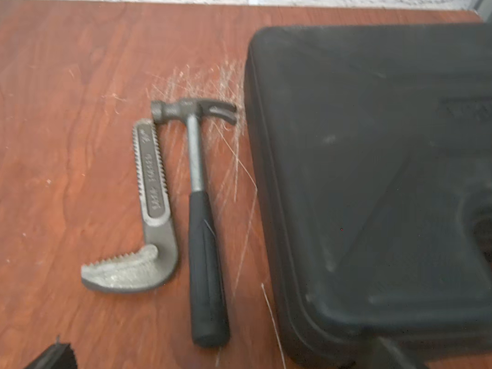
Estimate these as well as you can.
**Question:** Tell me how to nudge the arm so it's aiming right at the black plastic case at [453, 147].
1. 10.4 cm to the left; 3.8 cm up 2. 10.4 cm to the left; 3.8 cm down 3. 10.4 cm to the right; 3.8 cm down 4. 10.4 cm to the right; 3.8 cm up
**Answer:** 4.

**Question:** How far is the small hammer at [210, 330] beyond where the jaws currently end, along the gripper axis?
1. 2.2 cm 2. 3.5 cm
**Answer:** 2.

**Question:** Distance from the jaw tips to the black plastic case at [453, 147] along the approach axis?
1. 7.3 cm 2. 3.4 cm
**Answer:** 1.

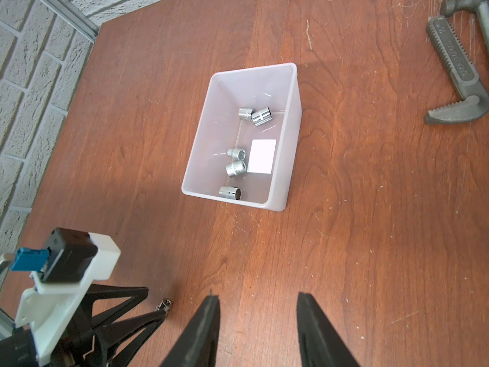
**Question:** Tell me how to nudge the arm so it's aiming right at the storage box at [258, 87].
1. 0.4 cm to the left; 7.2 cm up 2. 0.4 cm to the left; 7.2 cm down
**Answer:** 1.

**Question:** How far is the white square at [262, 147] beyond where the jaws currently end, along the gripper axis?
1. 13.4 cm 2. 22.3 cm
**Answer:** 2.

**Question:** Distance from the jaw tips to the short socket at [237, 168] along the approach axis?
1. 7.5 cm 2. 20.3 cm 3. 4.5 cm 4. 12.3 cm
**Answer:** 2.

